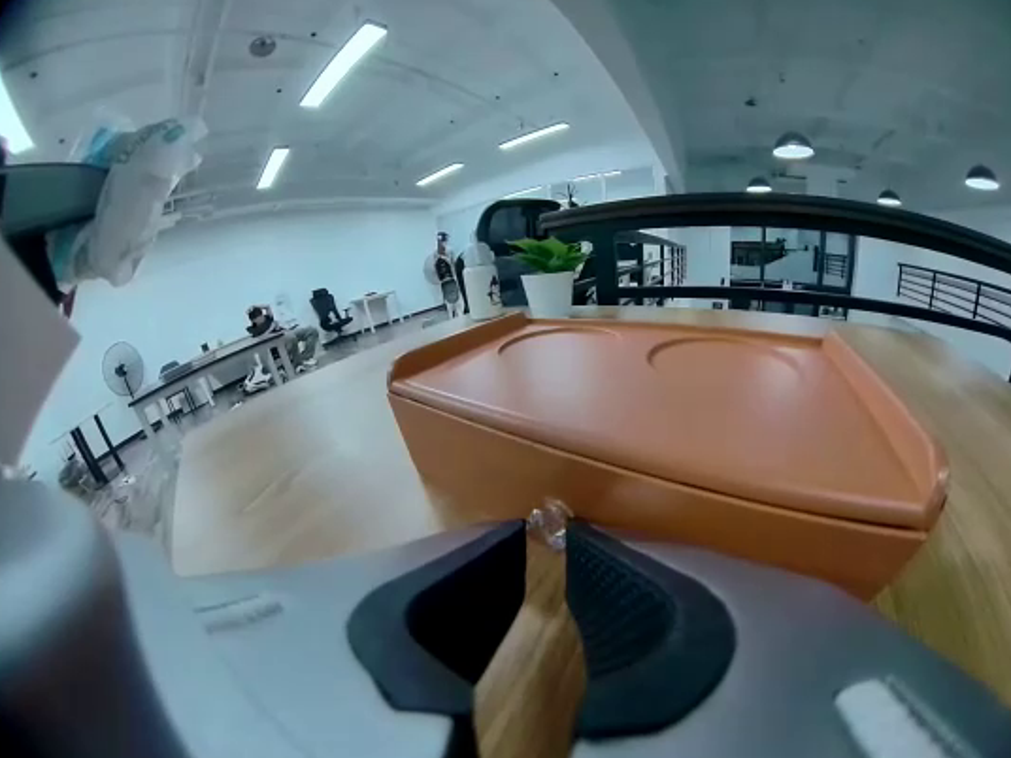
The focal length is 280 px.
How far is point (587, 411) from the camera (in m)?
0.12
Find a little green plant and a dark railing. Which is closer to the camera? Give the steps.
Little green plant: at (547, 257), depth ≈ 54.3 cm
Dark railing: at (596, 223), depth ≈ 74.1 cm
Compare the depths: 54.3 < 74.1
Closer to the camera: little green plant
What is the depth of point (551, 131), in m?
3.81
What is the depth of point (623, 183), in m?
4.30
